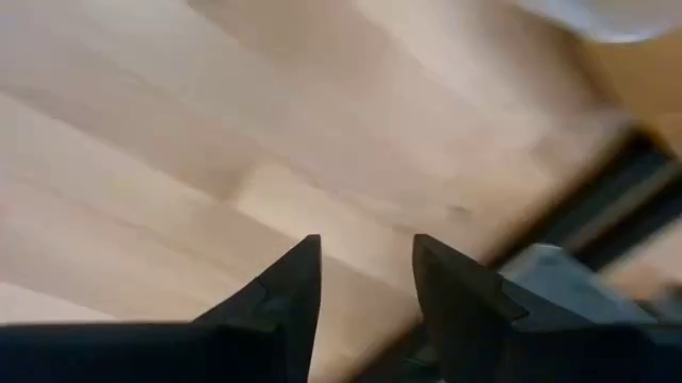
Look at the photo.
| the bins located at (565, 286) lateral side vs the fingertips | Right |
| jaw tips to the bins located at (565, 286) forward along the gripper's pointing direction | 13 centimeters |
